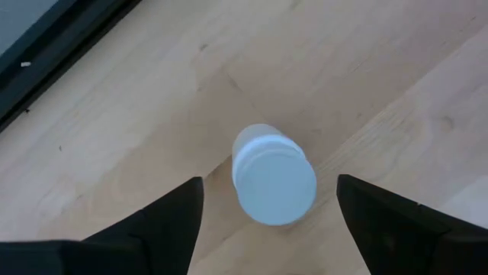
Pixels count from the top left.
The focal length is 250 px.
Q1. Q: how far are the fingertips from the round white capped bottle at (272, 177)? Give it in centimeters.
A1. About 0.4 cm.

